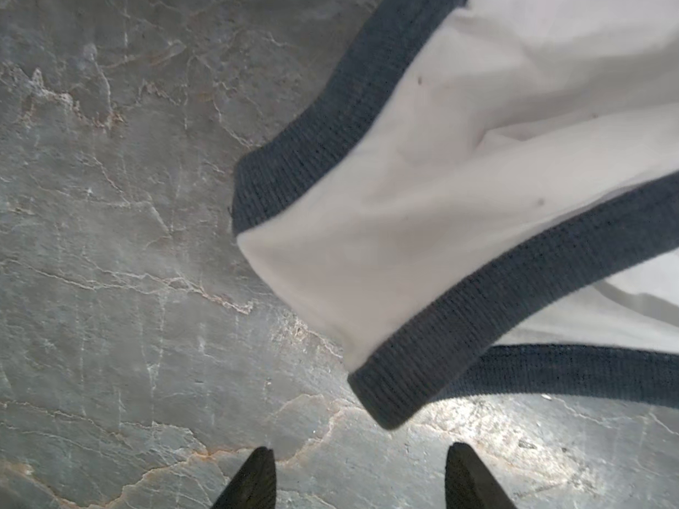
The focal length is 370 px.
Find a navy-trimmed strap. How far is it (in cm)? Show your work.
Pixel: (285, 166)
Edges: (335, 69), (381, 109)
Apparent size = sqrt((381 - 335)**2 + (109 - 69)**2) = 61 px
Actual size ~ 1.9 cm
Depth = focal length * actual size / apparent size = 370 * 1.9 / 61 = 11.5 cm
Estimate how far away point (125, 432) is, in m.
0.161
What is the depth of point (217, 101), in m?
0.128
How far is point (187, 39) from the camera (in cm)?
12.6
